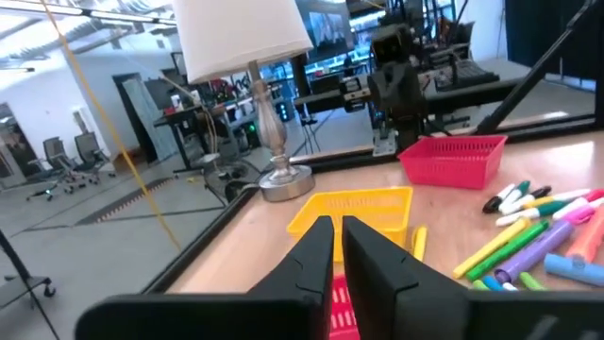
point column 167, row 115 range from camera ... 4.24m
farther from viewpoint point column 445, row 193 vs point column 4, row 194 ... point column 4, row 194
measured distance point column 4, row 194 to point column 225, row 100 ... 3.97m
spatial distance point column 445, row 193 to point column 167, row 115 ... 4.38m
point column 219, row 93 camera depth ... 4.51m
